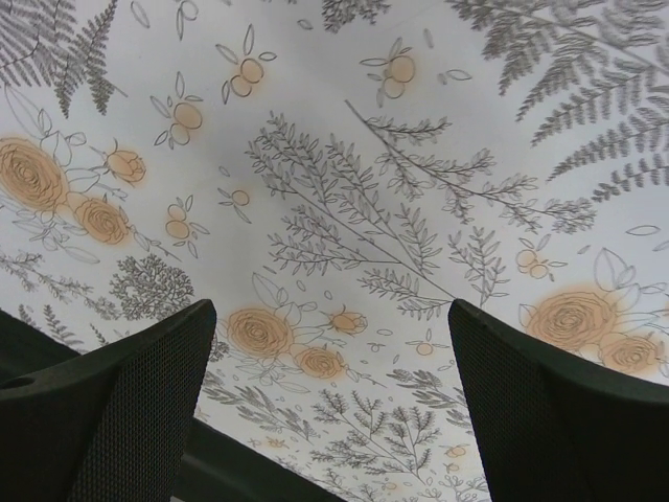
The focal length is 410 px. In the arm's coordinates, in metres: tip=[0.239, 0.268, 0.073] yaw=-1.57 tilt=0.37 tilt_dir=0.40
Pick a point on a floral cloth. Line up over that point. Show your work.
Floral cloth: at (328, 167)
Going straight down, the gripper lands at: (351, 231)
Gap right in the image ≈ -0.011 m
Gap up in the image ≈ 0.032 m
Image right, in the arm's axes = (cos(yaw), sin(yaw)) = (cos(-1.57), sin(-1.57)) = (0.001, -1.000)
Image up, in the arm's axes = (-sin(yaw), cos(yaw)) = (1.000, 0.001)
Move = gap right × image right + gap up × image up = -0.011 × (0.001, -1.000) + 0.032 × (1.000, 0.001) = (0.032, 0.011) m
Target = tip + move = (0.239, 0.268) + (0.032, 0.011) = (0.271, 0.279) m
Distance to move = √(0.032² + 0.011²) = 0.034 m
Already lined up (within 0.02 m)? 0.034 ≥ 0.02, so no
